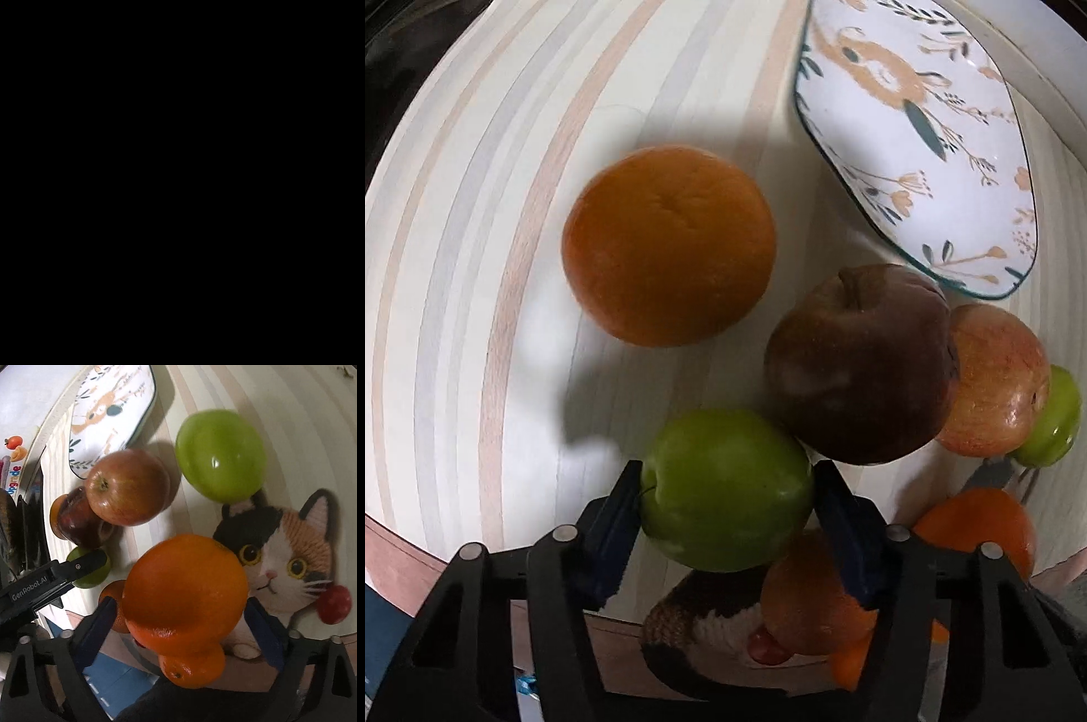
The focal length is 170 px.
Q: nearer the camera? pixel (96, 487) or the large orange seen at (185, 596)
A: the large orange seen at (185, 596)
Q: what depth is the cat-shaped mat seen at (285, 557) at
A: 105 mm
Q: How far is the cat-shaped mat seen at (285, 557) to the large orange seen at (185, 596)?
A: 80 mm
